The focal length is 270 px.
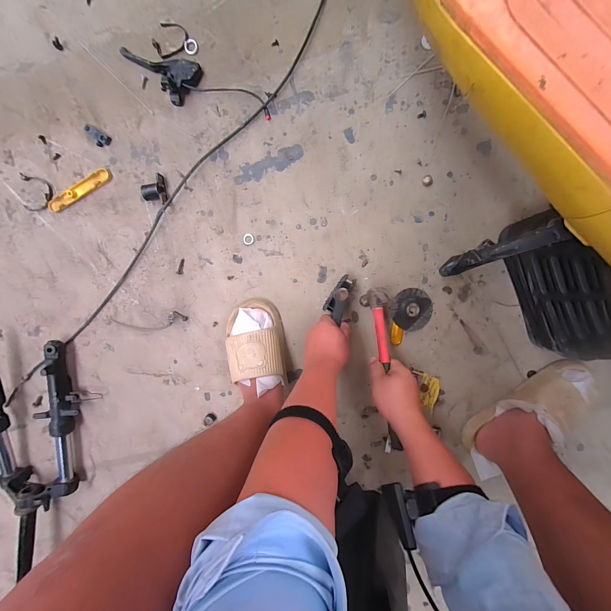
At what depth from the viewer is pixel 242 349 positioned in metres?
0.54

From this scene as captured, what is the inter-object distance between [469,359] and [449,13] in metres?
0.57

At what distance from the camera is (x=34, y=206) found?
1.944 feet

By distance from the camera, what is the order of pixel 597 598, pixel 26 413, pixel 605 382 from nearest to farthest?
pixel 597 598
pixel 605 382
pixel 26 413

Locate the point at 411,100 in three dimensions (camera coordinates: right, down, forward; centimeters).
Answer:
(20.3, -39.2, 52.3)

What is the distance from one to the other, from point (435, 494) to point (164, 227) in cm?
65.4

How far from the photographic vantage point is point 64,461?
631mm

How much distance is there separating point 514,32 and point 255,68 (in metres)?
0.45

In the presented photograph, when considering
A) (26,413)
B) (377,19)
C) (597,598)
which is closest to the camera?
(597,598)

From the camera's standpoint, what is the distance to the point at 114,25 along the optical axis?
1.766 ft

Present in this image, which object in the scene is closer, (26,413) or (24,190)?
(24,190)

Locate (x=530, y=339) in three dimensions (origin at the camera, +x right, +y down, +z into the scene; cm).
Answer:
(49.1, 7.5, 59.7)

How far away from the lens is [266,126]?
21.39 inches

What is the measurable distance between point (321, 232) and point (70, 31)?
63.9 centimetres

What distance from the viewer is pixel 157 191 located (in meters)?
0.55

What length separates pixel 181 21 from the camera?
52.8 cm

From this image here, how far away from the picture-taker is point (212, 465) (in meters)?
0.30

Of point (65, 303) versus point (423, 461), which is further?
point (65, 303)

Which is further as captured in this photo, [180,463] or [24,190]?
[24,190]

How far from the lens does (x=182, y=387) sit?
2.076ft

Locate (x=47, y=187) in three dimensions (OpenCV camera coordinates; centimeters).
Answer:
(-55.4, -25.3, 58.8)

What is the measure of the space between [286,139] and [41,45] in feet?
1.74

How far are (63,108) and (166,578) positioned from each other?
2.650 ft
